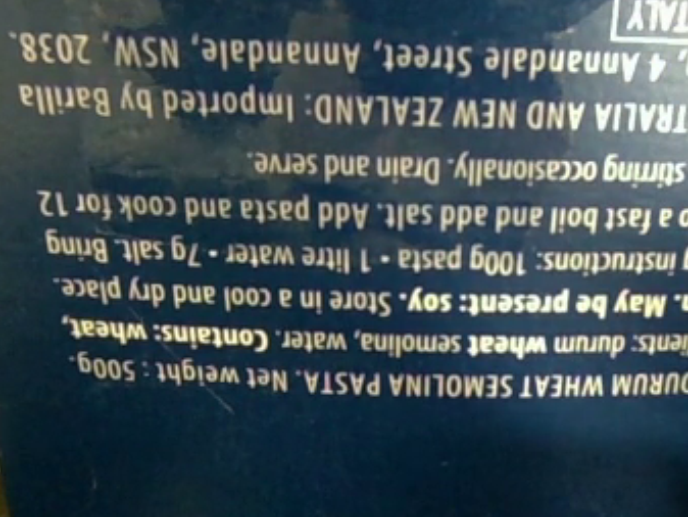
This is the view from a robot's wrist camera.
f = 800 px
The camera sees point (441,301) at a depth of 3.0 centimetres.
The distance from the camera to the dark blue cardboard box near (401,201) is 2.9 centimetres.
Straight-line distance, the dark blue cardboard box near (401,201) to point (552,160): 0.6 centimetres.
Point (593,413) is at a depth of 3.0 centimetres.
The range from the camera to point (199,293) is 3.1 centimetres.
